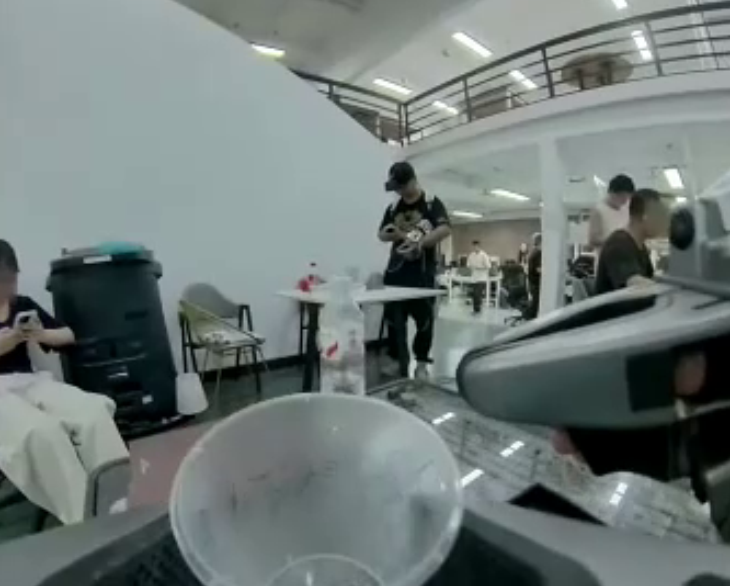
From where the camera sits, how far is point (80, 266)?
3.941 ft

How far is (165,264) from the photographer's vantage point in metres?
2.089

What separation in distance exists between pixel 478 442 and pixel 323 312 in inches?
11.73

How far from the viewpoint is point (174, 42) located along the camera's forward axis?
200.9 centimetres

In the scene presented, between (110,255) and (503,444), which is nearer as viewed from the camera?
(503,444)

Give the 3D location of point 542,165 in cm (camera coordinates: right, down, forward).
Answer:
(217.1, -156.6, 385.3)

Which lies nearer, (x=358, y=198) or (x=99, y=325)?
(x=99, y=325)

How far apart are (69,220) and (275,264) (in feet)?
5.224

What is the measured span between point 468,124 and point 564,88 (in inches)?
53.88

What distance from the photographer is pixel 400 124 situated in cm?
562.3

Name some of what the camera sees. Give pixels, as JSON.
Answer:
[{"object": "cup", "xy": [318, 527]}]

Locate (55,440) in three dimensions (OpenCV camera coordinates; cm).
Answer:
(-83.8, 38.5, 60.6)

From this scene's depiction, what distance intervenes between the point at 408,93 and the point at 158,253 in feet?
26.398

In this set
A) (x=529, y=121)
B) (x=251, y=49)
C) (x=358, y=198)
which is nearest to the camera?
(x=251, y=49)

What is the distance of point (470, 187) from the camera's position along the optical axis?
6415 millimetres

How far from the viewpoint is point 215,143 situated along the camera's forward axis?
7.571ft

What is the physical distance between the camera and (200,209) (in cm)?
225.5

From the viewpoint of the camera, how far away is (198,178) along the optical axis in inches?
87.98
